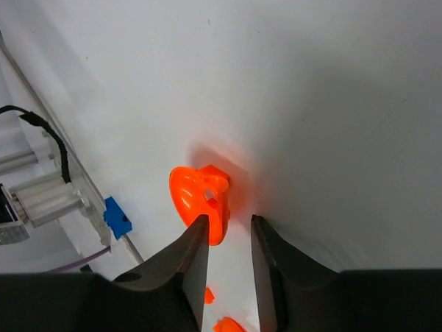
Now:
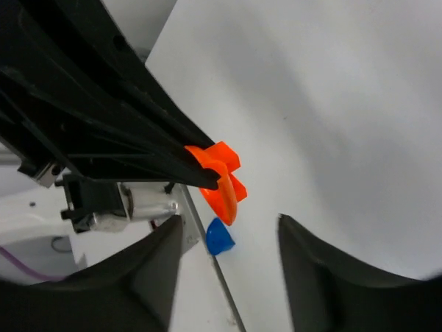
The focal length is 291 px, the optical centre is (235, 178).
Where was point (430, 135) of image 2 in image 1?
[188, 18]
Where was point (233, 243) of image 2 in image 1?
[128, 223]
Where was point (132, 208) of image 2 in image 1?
[26, 212]
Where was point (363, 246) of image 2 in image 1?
hidden
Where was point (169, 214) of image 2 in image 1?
[80, 202]
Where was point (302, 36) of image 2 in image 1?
out of view
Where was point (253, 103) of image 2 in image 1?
[63, 49]
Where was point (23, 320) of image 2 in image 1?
on the gripper
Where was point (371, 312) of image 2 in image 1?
on the gripper
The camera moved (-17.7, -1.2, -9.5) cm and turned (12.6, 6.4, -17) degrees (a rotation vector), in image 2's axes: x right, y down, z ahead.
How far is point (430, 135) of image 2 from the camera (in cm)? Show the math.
In image 1: (188, 18)
Lens distortion: small
With the camera's turn undone = (188, 18) rotated by (-12.6, -6.4, 17) degrees = (197, 80)
Shift in x = 197 - 430 = -233 px
Pixels from centre = 197 - 235 = -38 px
Depth = (focal length × move right - pixels from centre × move ahead) / shift = (291 × (-17.7) - (-38) × (-9.5)) / (-233) = (-5150.7 - 361) / (-233) = -5511.7 / (-233) = 23.7 cm
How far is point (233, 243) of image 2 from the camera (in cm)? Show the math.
In image 1: (128, 223)
Lens distortion: small
With the camera's turn undone = (128, 223) rotated by (-12.6, -6.4, 17) degrees = (64, 252)
Shift in x = 64 - 233 = -169 px
Pixels from centre = 64 - 235 = -171 px
Depth = (focal length × move right - pixels from centre × move ahead) / shift = (291 × (-17.7) - (-171) × (-9.5)) / (-169) = (-5150.7 - 1624.5) / (-169) = -6775.2 / (-169) = 40.1 cm
